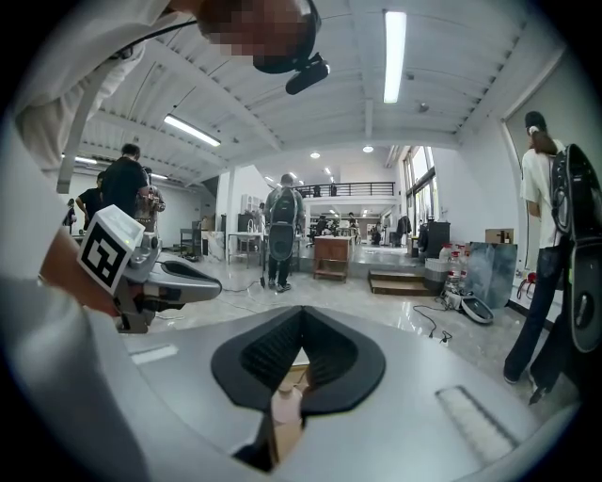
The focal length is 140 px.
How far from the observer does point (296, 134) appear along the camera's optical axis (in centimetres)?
250.8

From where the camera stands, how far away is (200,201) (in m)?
5.53

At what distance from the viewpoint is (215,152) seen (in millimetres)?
2972

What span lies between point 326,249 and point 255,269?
164.0 cm

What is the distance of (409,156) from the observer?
477.6 centimetres

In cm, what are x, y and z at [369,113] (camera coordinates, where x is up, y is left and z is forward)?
(182.5, -96.3, 158.8)

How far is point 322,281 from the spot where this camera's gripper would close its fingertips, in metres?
2.36

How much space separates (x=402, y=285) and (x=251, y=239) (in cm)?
332.6

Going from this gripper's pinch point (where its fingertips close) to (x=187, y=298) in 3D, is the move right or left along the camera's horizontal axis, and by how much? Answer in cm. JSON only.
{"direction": "left", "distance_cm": 14.7}

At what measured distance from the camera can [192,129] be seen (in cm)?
167.4

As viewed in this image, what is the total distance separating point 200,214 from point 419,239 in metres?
7.93

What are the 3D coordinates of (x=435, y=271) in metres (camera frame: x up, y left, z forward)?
(-0.462, -1.775, 1.492)

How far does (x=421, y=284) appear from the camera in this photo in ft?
5.57

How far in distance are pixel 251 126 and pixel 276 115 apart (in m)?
0.47

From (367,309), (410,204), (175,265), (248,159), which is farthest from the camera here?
(410,204)

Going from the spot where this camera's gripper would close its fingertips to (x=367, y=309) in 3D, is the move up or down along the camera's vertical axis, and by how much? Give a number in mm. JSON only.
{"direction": "down", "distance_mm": 736}

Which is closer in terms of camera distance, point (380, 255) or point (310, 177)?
point (380, 255)

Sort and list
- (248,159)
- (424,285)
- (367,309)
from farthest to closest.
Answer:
(248,159) → (424,285) → (367,309)

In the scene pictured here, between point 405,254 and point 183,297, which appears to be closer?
point 183,297

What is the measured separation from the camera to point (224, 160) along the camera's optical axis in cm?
341.7

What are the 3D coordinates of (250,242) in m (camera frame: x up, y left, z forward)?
(-0.130, 1.394, 3.608)

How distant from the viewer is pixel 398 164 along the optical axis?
214.17 inches

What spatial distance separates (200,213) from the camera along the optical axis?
18.424 feet

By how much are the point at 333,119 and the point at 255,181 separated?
157.44 inches

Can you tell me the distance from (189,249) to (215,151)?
10.447 feet

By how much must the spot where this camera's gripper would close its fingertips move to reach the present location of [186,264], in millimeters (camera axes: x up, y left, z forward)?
(11, 177, 79)
